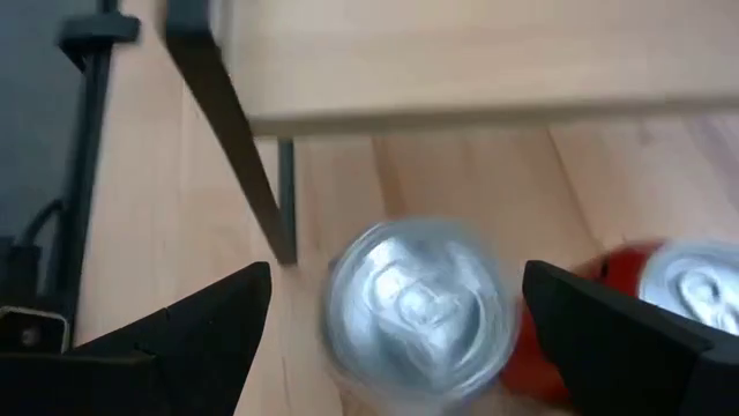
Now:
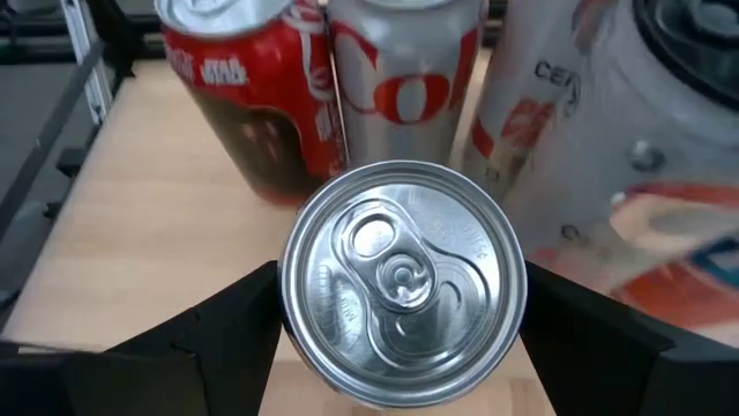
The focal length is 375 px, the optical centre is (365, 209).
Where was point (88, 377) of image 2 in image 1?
on the gripper
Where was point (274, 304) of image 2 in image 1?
on the gripper
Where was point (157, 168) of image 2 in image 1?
out of view
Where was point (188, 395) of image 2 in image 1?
on the gripper
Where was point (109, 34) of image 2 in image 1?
out of view
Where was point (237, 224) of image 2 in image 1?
out of view
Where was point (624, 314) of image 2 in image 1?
on the gripper
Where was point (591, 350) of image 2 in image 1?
on the gripper
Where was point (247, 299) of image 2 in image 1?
on the gripper
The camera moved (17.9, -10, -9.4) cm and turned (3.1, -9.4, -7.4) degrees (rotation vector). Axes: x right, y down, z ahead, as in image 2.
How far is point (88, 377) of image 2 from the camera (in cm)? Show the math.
Same point in image 1: it moves with the camera, so can't triangulate
Depth by eye ≈ 3.9 cm
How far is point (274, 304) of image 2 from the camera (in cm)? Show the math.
Same point in image 1: it moves with the camera, so can't triangulate
Depth by eye ≈ 9.1 cm
